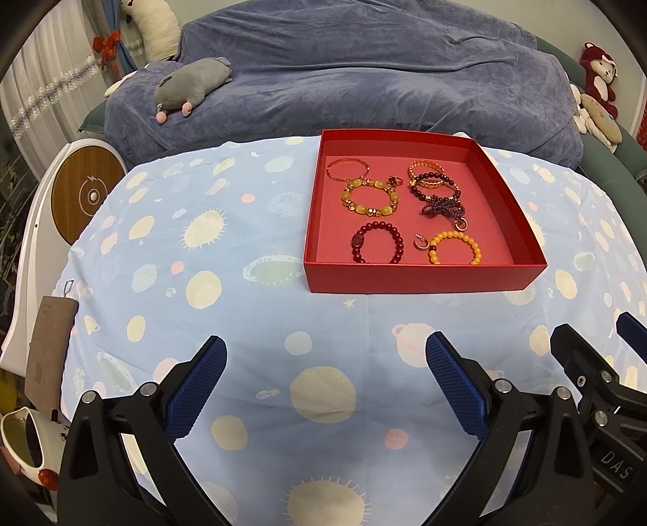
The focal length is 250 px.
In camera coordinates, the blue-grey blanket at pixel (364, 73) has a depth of 78.5 cm.
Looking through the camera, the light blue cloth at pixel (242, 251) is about 27.0 cm away.
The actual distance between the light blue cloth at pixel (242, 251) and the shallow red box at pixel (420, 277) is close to 18.9 cm.
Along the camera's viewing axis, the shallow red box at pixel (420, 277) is 19.9 cm out.
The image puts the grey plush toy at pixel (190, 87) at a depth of 70.4 cm.
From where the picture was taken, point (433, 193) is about 30.4 cm away.
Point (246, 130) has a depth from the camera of 77.7 cm.
